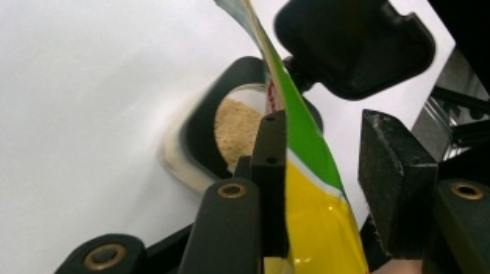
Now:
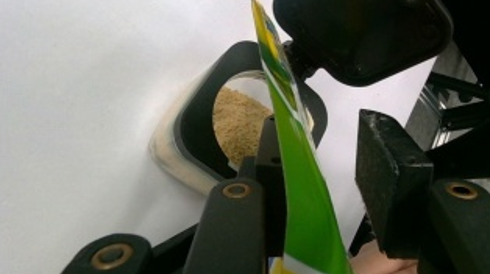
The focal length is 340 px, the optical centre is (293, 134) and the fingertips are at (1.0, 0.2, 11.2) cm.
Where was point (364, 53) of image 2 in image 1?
[358, 70]
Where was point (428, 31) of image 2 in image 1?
[413, 51]
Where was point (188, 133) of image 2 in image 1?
[192, 139]
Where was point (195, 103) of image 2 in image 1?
[201, 112]
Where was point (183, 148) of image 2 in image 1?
[188, 153]
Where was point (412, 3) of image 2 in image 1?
[398, 25]
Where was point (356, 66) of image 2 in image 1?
[351, 81]
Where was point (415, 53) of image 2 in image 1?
[403, 71]
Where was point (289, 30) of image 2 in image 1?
[289, 47]
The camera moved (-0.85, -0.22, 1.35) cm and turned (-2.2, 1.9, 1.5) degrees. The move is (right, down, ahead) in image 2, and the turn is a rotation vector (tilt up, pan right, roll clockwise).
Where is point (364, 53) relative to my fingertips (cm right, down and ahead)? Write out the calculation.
Same point in image 1: (358, 70)
Lens distortion: small
Corrected for the turn = (358, 70) rotated by (2.2, -1.9, -1.5) degrees = (345, 55)
Parallax in x = 345 - 364 = -19 px
Pixels from centre = 345 - 293 = 52 px
Depth = (focal length × move right - pixels from centre × move ahead) / parallax = (340 × (-0.85) - 52 × 1.35) / (-19) = (-289 - 70.2) / (-19) = -359.2 / (-19) = 18.9 cm
Right of the camera = (x - centre x) × depth / focal length = (364 - 293) × 18.9 / 340 = 3.9 cm
Down from the camera = (y - centre y) × depth / focal length = (53 - 134) × 18.9 / 340 = -4.5 cm
From the fingertips = (right, down, depth) - fingertips = (3.9, -4.5, 18.9) - (1.0, 0.2, 11.2) = (2.9, -4.7, 7.7) cm
If I closed now, would that point be between the fingertips? no
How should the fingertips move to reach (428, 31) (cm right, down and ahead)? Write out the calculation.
Same point in image 1: (413, 51)
Lens distortion: small
Corrected for the turn = (413, 51) rotated by (2.2, -1.9, -1.5) degrees = (399, 35)
Parallax in x = 399 - 428 = -29 px
Pixels from centre = 399 - 293 = 106 px
Depth = (focal length × move right - pixels from centre × move ahead) / parallax = (340 × (-0.85) - 106 × 1.35) / (-29) = (-289 - 143.1) / (-29) = -432.1 / (-29) = 14.9 cm
Right of the camera = (x - centre x) × depth / focal length = (428 - 293) × 14.9 / 340 = 5.9 cm
Down from the camera = (y - centre y) × depth / focal length = (31 - 134) × 14.9 / 340 = -4.5 cm
From the fingertips = (right, down, depth) - fingertips = (5.9, -4.5, 14.9) - (1.0, 0.2, 11.2) = (4.9, -4.7, 3.7) cm
If I closed now, would that point be between the fingertips? no
